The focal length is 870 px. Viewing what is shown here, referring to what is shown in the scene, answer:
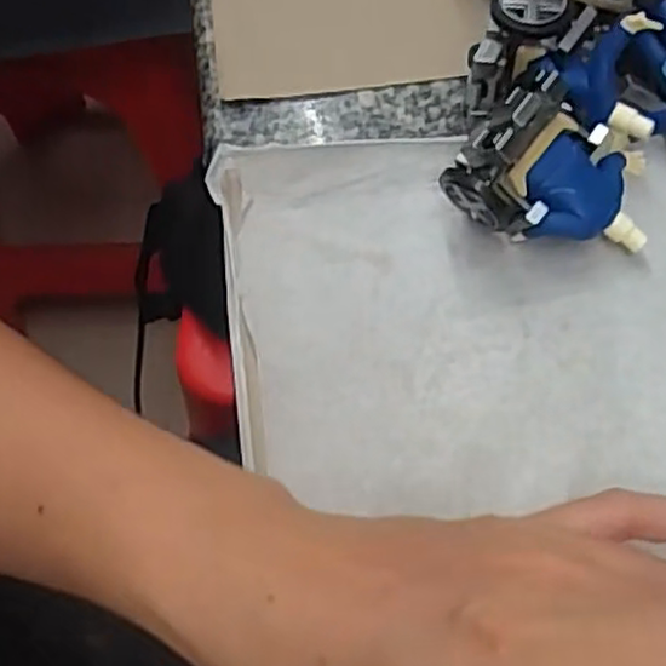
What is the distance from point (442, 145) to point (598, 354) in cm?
9.4

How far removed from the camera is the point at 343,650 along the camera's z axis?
0.598ft

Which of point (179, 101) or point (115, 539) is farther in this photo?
point (179, 101)

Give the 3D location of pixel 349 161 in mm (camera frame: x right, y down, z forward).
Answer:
(7, -61, 305)

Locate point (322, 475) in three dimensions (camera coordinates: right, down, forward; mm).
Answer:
(-2, 41, 254)

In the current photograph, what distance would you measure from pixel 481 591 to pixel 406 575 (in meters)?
0.018

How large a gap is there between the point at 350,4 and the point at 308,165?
9.09 inches

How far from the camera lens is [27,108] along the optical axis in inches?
50.95

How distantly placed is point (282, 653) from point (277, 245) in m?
0.150

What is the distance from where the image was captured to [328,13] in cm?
49.8

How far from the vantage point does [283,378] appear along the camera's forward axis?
0.270 metres

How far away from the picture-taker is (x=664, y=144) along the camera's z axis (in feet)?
0.989

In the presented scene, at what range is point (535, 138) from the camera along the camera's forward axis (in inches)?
10.44

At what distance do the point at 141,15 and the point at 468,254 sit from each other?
48.5 cm

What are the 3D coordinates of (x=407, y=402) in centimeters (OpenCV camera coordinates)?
(2.3, 2.1, 26.2)

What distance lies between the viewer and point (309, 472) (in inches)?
10.00

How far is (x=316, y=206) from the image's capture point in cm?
30.5

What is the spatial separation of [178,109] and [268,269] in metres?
0.534

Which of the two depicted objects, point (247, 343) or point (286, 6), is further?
point (286, 6)

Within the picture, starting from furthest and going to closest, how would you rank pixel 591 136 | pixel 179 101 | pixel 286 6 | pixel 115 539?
pixel 179 101 → pixel 286 6 → pixel 591 136 → pixel 115 539

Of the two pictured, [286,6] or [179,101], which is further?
[179,101]

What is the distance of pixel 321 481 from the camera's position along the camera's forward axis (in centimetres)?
25.3

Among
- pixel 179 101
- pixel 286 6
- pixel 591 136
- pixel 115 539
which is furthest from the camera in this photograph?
pixel 179 101
